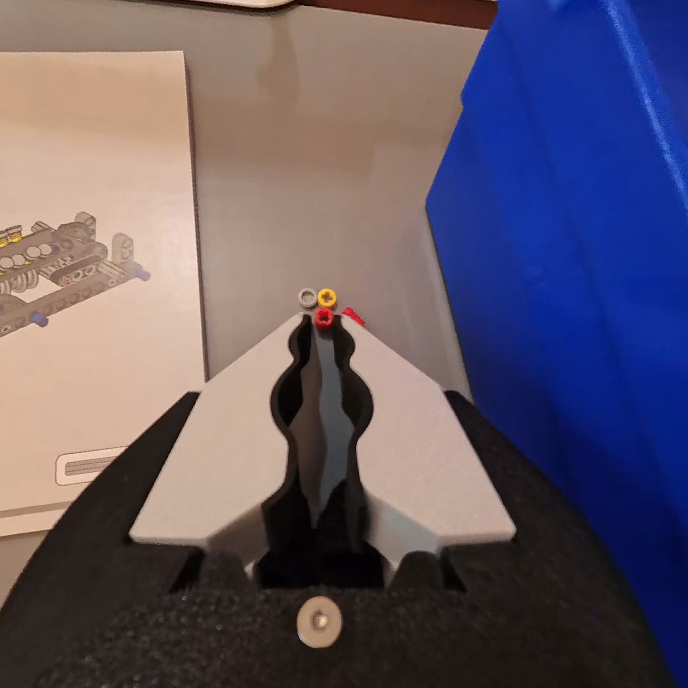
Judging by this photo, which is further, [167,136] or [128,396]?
[167,136]

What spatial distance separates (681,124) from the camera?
16.3cm

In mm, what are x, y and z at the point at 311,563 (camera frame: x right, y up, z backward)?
(-12, -77, -130)

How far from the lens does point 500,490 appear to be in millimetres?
71

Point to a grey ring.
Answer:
(307,297)

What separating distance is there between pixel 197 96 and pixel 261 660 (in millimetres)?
204

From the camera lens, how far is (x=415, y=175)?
0.18 meters

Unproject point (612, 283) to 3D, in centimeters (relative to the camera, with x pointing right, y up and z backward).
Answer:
(5.2, 1.2, -7.8)

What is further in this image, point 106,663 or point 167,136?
point 167,136

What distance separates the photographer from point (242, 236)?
0.16m

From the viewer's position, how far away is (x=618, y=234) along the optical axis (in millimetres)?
75

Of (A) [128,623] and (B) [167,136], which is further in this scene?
(B) [167,136]

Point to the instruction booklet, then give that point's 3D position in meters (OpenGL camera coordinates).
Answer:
[19, 297], at (-0.120, 0.017, -0.136)

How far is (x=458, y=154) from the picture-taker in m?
0.14

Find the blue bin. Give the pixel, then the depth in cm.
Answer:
[611, 247], 7.7 cm

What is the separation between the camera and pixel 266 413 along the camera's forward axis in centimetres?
8.7

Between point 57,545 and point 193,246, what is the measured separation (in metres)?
0.12

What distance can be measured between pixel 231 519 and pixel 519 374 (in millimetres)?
93

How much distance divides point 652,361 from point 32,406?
174 millimetres

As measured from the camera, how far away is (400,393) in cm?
9.5
